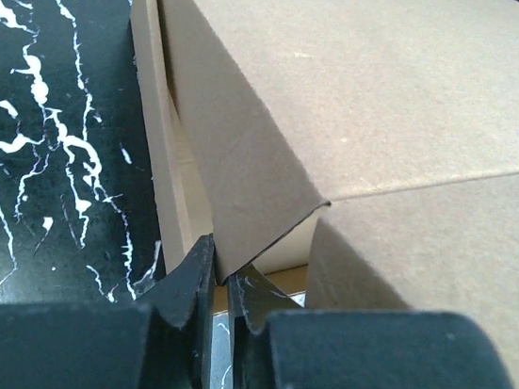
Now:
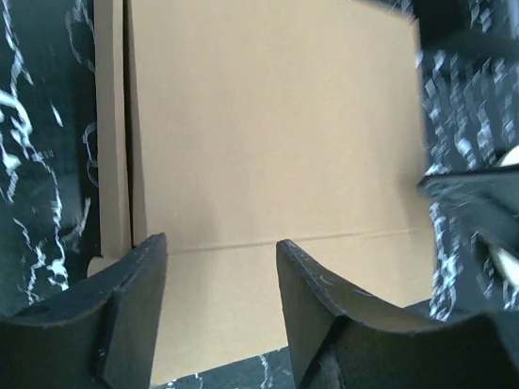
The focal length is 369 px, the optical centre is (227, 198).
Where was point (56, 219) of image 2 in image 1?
[127, 262]
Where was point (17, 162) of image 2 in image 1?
[88, 204]
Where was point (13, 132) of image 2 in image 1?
[84, 173]
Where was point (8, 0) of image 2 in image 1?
[77, 41]
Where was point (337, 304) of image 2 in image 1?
on the gripper
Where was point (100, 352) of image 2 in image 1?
on the gripper
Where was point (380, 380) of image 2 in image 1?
on the gripper
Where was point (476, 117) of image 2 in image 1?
out of view
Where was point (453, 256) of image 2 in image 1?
out of view
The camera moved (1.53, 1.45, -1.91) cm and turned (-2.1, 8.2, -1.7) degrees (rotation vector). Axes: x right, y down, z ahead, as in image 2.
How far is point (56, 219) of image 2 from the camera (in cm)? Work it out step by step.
Match in image 1: (127, 262)
Lens distortion: small
With the camera's turn undone = (127, 262) rotated by (2.1, -8.2, 1.7) degrees = (67, 247)
Parallax in y = 247 - 219 = 28 px
Pixels from centre = 247 - 198 = 49 px
Depth = (focal length · move down - pixels from centre · move ahead) / parallax = (369 · 1.45 - 49 · (-1.91)) / 28 = (535.05 - (-93.59)) / 28 = 628.64 / 28 = 22.5 cm
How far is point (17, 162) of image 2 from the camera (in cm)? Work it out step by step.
Match in image 1: (88, 204)
Lens distortion: small
With the camera's turn undone = (88, 204) rotated by (2.1, -8.2, 1.7) degrees = (24, 185)
Parallax in y = 185 - 162 = 23 px
Pixels from centre = 185 - 198 = -13 px
Depth = (focal length · move down - pixels from centre · move ahead) / parallax = (369 · 1.45 - (-13) · (-1.91)) / 23 = (535.05 - 24.83) / 23 = 510.22 / 23 = 22.2 cm
